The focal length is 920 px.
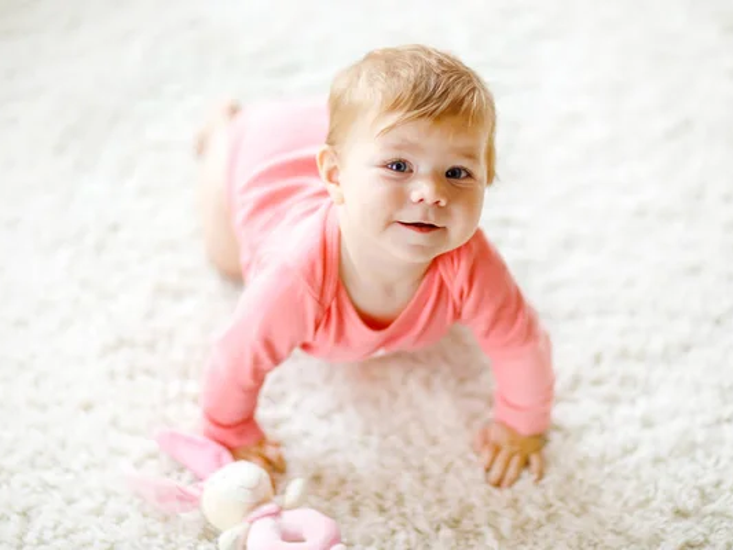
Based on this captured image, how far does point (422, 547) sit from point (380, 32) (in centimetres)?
96

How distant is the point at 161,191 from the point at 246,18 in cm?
43

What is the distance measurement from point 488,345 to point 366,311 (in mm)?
159

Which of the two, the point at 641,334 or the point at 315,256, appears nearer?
the point at 315,256

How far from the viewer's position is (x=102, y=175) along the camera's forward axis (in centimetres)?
146

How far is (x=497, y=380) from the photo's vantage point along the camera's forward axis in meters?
1.16

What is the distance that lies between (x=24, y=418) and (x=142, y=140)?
51cm

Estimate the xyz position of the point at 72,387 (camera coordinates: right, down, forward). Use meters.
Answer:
(-0.39, 0.15, 1.24)

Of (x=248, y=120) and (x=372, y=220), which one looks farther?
(x=248, y=120)

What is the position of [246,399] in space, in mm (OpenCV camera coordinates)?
(-143, 149, 1110)

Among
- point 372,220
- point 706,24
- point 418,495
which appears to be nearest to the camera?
point 372,220

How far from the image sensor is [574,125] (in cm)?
153

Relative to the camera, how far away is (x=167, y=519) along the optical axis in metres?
1.11

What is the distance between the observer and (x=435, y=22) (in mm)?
1695

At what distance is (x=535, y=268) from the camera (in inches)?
53.4

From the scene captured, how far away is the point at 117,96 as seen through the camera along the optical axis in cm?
156

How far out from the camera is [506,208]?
1.42 meters

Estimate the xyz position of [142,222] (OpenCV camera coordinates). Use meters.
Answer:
(-0.34, -0.08, 1.41)

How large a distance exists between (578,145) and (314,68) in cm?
48

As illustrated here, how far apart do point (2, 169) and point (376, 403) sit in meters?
0.71

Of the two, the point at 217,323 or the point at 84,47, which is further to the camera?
the point at 84,47

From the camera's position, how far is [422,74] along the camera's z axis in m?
0.88

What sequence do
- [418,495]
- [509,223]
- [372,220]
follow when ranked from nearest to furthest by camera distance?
[372,220] → [418,495] → [509,223]
